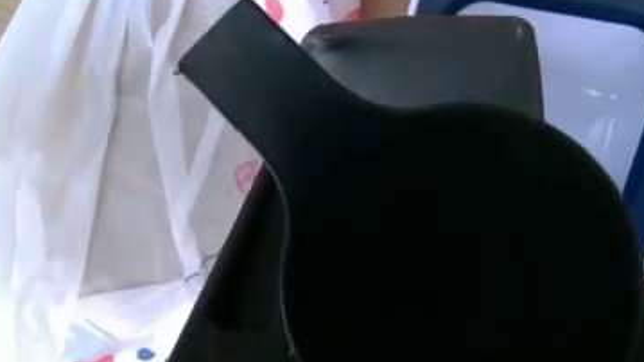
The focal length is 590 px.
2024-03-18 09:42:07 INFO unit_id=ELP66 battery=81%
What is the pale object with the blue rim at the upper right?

It looks like a tray or container

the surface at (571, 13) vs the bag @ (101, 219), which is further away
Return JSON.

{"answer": "bag @ (101, 219)"}

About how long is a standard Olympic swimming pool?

A standard Olympic swimming pool is 50 metres long.

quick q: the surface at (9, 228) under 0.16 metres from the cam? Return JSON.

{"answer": false}

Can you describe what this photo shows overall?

A large black shape with a rounded body and a straight arm fills much of the view, in front of a dark object with rounded corners. Thin, see-through whitish material lies on the left, with some red and blue spots nearby. Part of a white surface with a blue rim shows at the upper right.

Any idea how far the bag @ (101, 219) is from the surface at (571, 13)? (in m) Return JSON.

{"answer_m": 0.247}

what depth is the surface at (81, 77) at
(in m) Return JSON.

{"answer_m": 0.316}

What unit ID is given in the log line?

ELP66

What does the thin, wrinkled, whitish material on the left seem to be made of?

It seems to be made of thin, see-through plastic.

